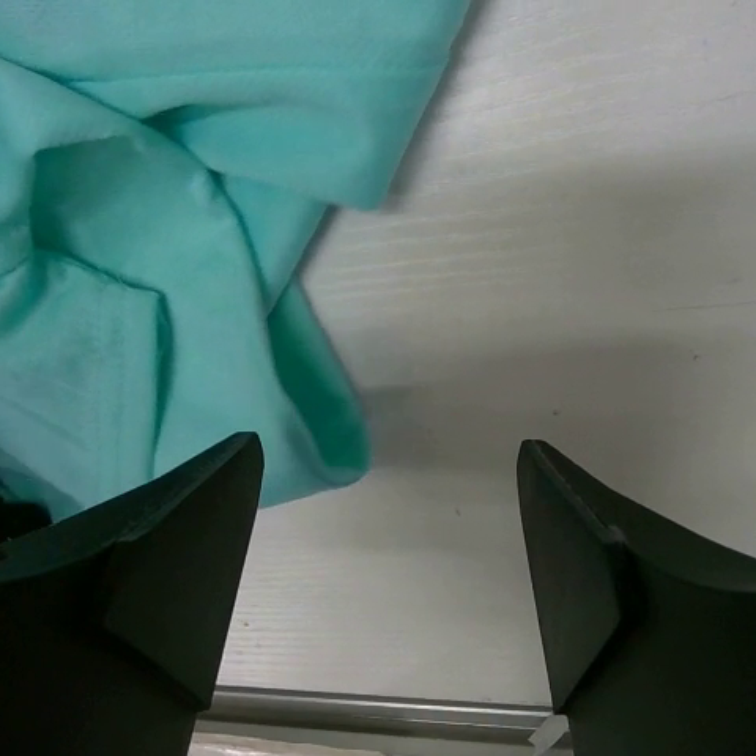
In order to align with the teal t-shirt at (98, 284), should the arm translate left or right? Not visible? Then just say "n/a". left
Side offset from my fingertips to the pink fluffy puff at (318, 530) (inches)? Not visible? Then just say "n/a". n/a
